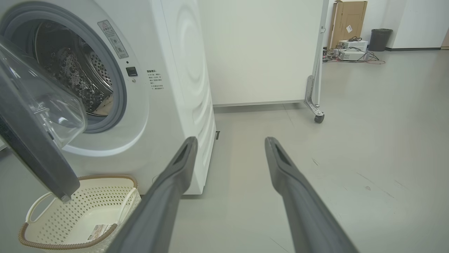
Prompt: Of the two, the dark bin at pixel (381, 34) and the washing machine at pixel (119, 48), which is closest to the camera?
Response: the washing machine

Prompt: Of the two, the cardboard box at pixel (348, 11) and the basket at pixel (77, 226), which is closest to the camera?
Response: the basket

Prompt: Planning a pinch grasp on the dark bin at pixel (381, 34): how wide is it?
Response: roughly 23.5 cm

